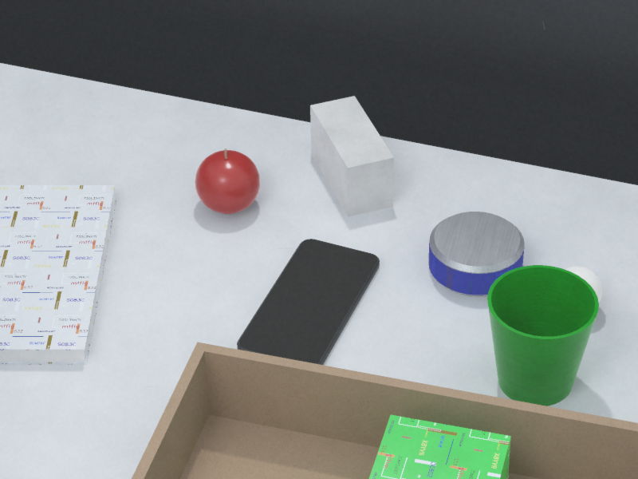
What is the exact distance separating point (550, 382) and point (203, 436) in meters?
0.286

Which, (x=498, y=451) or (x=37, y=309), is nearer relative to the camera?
(x=498, y=451)

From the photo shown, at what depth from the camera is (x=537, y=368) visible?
4.450 feet

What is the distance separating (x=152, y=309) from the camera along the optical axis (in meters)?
1.494

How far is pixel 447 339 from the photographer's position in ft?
4.785

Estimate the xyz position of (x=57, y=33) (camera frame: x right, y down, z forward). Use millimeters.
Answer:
(-300, -237, 1933)

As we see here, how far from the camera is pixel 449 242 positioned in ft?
4.937

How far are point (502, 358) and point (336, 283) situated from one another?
0.644 feet

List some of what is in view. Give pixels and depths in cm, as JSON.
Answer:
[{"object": "phone", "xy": [310, 302], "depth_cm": 148.5}, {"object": "can", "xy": [474, 251], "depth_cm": 149.4}]

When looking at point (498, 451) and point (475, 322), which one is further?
point (475, 322)

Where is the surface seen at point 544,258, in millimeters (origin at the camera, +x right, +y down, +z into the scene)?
(206, 17, 1540)

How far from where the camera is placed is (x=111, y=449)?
136.5 cm

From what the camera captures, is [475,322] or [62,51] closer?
[475,322]

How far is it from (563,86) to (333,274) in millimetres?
386

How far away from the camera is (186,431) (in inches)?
52.33

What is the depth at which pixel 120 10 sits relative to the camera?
74.13 inches

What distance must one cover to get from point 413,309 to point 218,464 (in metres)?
0.247

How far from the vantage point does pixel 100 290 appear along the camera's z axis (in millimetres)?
1513
